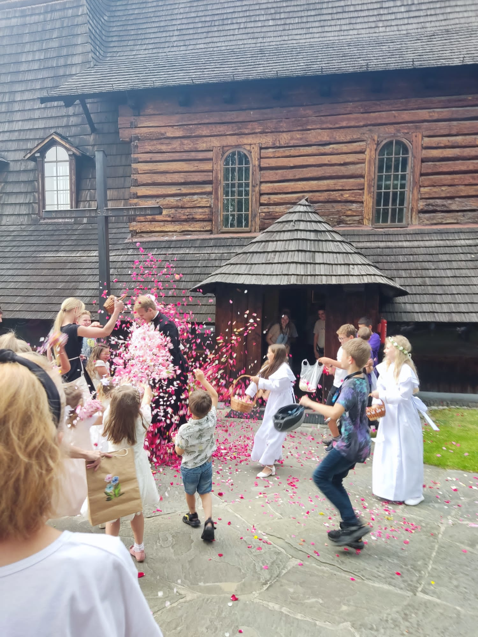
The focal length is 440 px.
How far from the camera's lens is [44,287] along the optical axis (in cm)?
997

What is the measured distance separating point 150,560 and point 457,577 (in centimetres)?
231

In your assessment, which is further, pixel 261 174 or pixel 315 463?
pixel 261 174

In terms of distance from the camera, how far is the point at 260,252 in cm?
786

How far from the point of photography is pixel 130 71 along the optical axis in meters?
10.6

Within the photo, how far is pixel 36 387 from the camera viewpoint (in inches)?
39.7

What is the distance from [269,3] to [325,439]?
11.4 meters

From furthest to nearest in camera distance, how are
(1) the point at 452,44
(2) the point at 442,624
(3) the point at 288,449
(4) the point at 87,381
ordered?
(1) the point at 452,44 → (3) the point at 288,449 → (4) the point at 87,381 → (2) the point at 442,624

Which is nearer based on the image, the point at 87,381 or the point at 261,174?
the point at 87,381

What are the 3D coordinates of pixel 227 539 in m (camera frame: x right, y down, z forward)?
(-0.10, 1.87, 3.69)

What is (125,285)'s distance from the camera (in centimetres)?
942

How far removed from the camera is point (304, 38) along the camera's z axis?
420 inches

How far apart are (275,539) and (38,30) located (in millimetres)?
15363

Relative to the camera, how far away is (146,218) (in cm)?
1041

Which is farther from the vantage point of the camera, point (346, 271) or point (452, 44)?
point (452, 44)

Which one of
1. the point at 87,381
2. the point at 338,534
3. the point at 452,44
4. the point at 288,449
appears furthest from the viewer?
the point at 452,44

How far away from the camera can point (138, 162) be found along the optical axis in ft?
33.9

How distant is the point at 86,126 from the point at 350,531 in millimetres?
11912

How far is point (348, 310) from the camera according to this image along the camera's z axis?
7.64 metres

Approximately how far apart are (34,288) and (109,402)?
288 inches

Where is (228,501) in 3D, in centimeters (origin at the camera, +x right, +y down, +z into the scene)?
(-10, 185, 440)

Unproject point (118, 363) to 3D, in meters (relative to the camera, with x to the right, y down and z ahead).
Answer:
(-1.65, 0.62, 5.93)

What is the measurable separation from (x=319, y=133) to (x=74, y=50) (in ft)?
26.1
